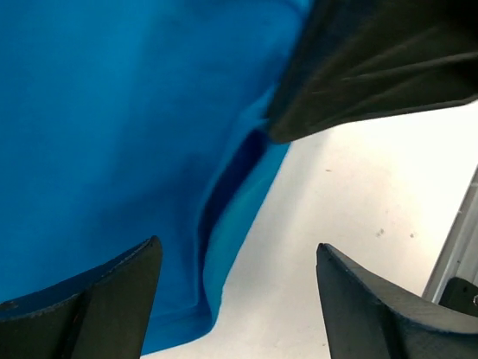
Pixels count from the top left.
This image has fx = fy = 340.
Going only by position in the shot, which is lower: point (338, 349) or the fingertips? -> point (338, 349)
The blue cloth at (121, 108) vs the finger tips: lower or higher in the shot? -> higher
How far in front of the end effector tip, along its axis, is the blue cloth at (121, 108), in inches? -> 4.9 in
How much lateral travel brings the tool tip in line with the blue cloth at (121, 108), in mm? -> left by 88 mm
